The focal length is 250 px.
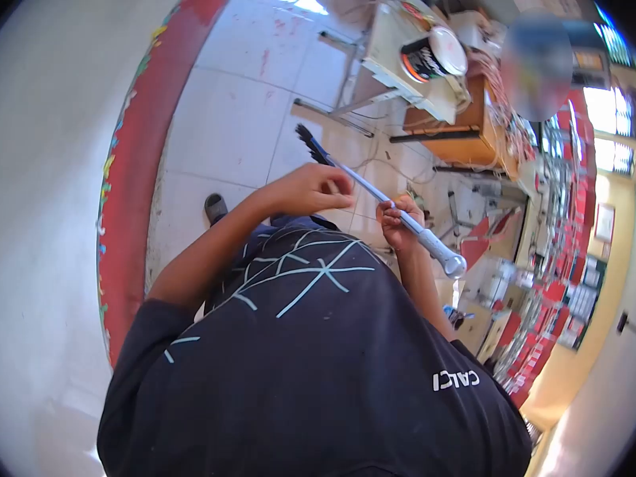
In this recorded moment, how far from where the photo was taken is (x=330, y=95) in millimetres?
1257

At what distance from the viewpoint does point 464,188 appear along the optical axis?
201.7 cm

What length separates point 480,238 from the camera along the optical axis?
1.38 metres

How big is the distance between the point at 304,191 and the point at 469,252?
153.6cm

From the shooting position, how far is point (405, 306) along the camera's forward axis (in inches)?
10.16

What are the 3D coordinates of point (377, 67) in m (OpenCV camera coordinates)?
(0.207, -0.579, 0.660)

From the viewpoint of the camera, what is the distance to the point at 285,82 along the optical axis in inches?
45.87

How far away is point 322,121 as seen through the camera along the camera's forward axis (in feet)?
4.32

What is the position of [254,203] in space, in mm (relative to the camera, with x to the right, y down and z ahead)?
(-83, -46, 313)

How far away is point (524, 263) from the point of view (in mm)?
1813

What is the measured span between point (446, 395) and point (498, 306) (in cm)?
306.1

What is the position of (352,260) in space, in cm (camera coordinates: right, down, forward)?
(4.3, 2.8, 30.3)

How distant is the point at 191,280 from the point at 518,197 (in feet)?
9.14

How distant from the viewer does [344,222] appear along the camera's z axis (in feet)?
5.21

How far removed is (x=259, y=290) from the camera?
0.787 feet

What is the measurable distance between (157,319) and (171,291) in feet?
0.14
